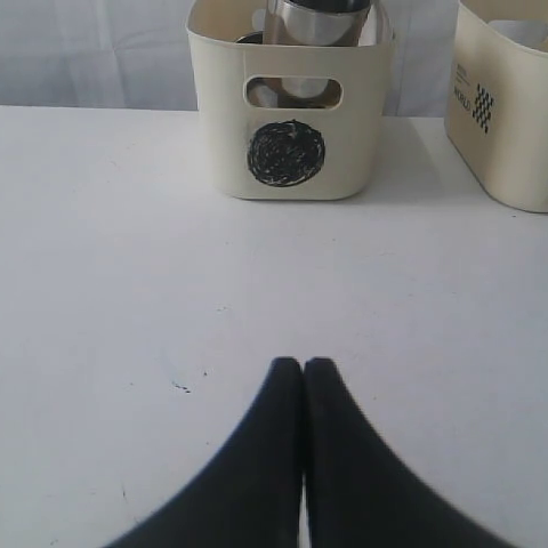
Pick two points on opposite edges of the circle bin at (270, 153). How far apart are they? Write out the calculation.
Real span ~ 15.5 cm
Edge pixels: (198, 99), (384, 99)
Span in pixels = 384 - 198 = 186 px
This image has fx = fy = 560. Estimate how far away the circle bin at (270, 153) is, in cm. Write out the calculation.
Depth = focal length * real span / span in pixels = 560 * 15.5 / 186 = 46.7 cm
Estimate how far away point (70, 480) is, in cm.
28.0
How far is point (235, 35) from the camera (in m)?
0.641
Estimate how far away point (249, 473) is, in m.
0.075
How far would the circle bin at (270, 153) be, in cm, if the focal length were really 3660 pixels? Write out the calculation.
Depth = focal length * real span / span in pixels = 3660 * 15.5 / 186 = 305.0 cm
